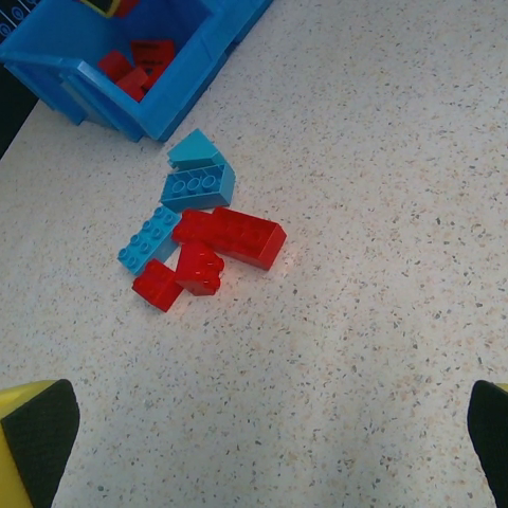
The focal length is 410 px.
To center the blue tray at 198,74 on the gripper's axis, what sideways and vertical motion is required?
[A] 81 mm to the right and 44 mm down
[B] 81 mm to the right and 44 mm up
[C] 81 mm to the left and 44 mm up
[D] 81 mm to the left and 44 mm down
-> C
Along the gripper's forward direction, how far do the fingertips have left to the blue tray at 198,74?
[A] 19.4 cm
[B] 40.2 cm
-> B
